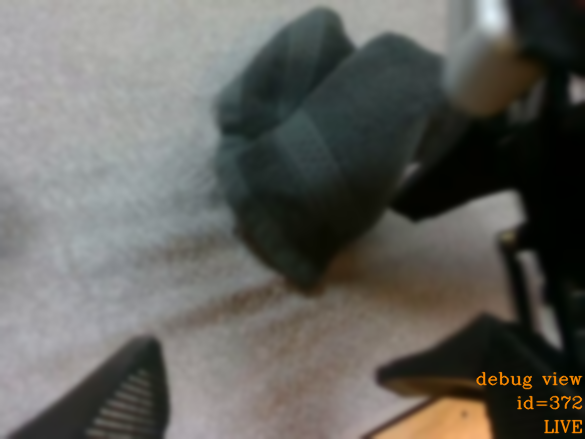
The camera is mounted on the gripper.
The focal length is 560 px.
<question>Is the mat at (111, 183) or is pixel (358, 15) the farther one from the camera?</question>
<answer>pixel (358, 15)</answer>
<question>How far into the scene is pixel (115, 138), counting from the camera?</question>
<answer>roughly 14.3in</answer>
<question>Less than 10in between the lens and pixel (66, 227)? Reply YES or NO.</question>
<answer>NO</answer>
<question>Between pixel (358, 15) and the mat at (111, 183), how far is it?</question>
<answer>roughly 10.9in</answer>
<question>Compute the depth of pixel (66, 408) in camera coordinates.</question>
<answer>roughly 2.9in</answer>
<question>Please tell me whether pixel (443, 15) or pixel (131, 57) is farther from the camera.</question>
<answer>pixel (443, 15)</answer>
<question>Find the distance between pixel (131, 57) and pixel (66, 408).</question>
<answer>roughly 14.2in</answer>
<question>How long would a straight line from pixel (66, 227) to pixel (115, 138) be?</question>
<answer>roughly 2.7in</answer>
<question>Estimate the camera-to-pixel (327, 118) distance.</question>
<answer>roughly 13.1in</answer>
